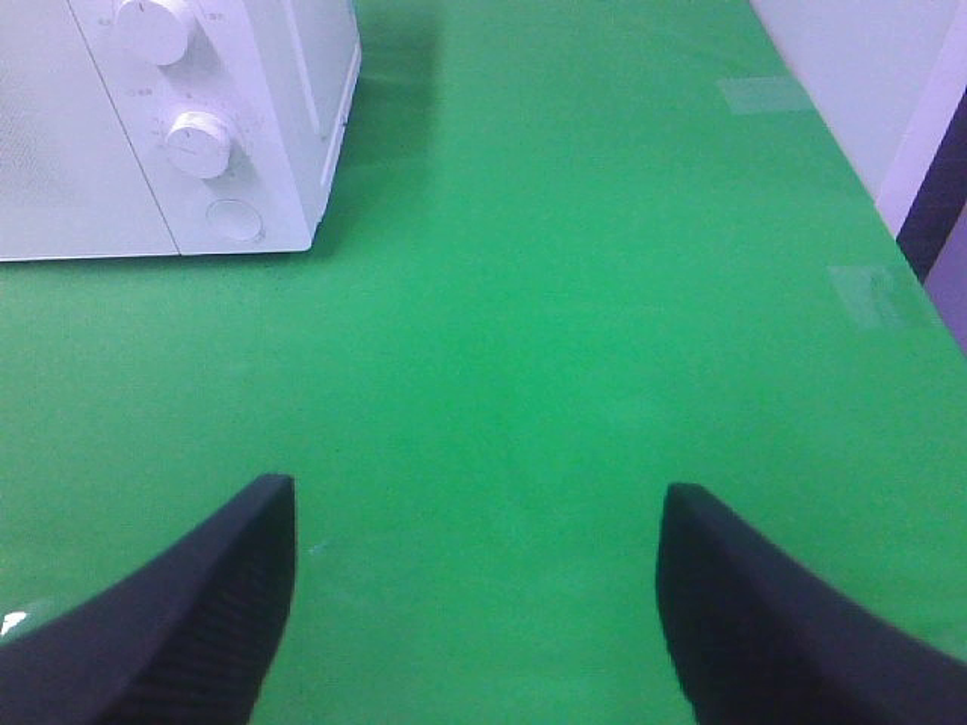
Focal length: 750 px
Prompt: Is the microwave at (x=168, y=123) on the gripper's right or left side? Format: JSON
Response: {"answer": "left"}

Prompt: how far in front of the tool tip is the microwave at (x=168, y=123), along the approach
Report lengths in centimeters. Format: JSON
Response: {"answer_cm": 37.1}

